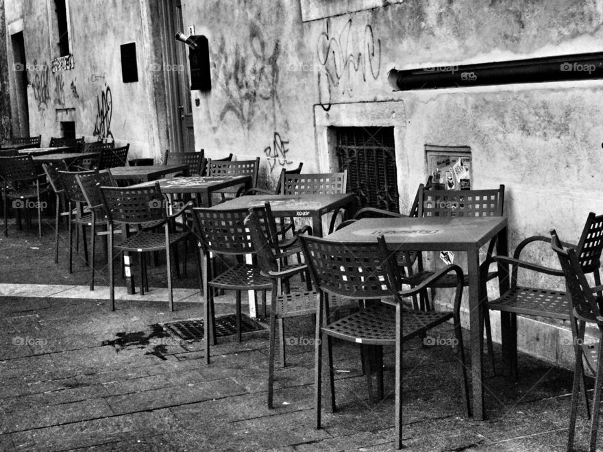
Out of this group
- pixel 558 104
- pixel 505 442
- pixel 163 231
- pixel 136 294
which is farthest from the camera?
pixel 163 231

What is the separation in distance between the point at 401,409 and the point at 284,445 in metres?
0.60

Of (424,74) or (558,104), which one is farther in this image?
(424,74)

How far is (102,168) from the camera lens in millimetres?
11088

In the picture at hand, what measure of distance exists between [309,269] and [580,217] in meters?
1.76

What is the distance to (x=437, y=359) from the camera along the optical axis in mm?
5671

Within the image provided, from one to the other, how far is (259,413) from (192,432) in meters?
0.41

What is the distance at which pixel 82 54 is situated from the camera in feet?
51.0

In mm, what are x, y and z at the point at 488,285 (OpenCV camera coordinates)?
(1285, 408, 6219)

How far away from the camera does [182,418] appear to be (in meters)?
4.84

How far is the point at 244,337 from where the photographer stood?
6.39 meters

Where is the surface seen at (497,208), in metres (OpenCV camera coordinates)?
(1.25, -0.11, 5.77)

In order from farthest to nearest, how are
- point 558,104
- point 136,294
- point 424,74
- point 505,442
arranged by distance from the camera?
point 136,294 → point 424,74 → point 558,104 → point 505,442

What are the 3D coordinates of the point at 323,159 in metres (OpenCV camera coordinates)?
(0.20, -0.61, 8.29)

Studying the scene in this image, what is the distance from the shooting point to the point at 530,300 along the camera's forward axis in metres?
4.86

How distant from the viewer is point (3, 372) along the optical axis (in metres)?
5.76

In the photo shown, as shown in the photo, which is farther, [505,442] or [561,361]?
[561,361]

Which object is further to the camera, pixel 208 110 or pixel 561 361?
pixel 208 110

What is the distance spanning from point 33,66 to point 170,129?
8.31 meters

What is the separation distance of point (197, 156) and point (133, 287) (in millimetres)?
2523

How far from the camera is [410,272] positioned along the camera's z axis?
609cm

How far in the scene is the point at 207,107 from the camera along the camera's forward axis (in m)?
10.6

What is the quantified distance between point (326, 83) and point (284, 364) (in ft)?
10.3
